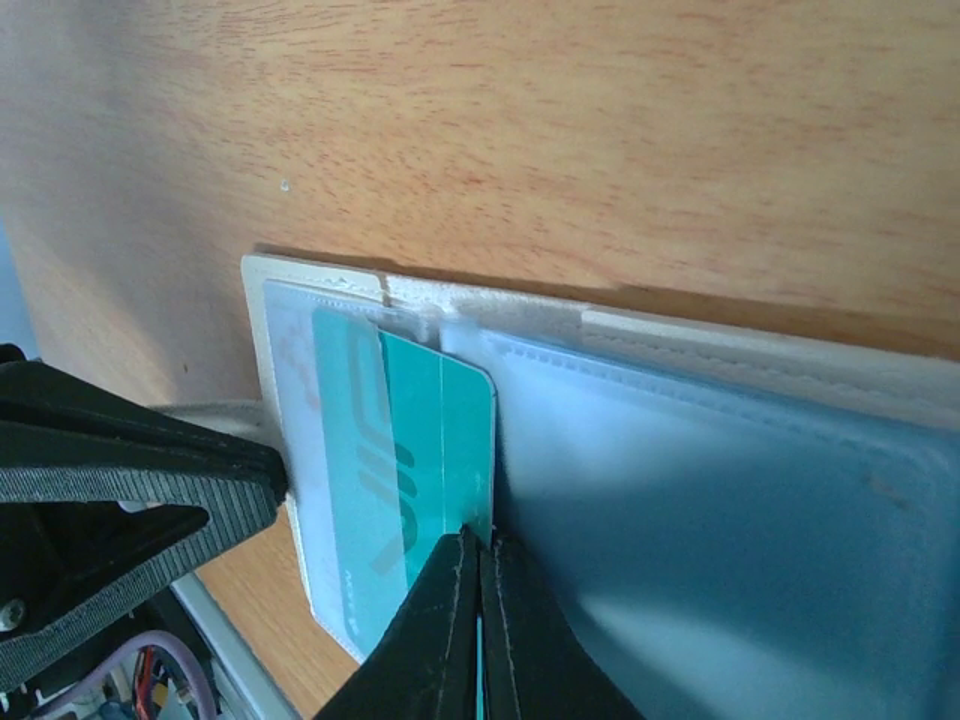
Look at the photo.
- Vertical offset of the teal card near column 408, row 411 w.r.t. gripper axis, gripper frame. Give it in millimetres.
- Up by 20 mm.
- Along the approach axis only, how far from the fingertips to the teal card near column 408, row 411, in millimetres?
- 15 mm.
- Lining up with the pale card holder near column 731, row 498 — what's the left/right and up/down move for the gripper, in millimetres?
- Right by 27 mm and up by 31 mm.
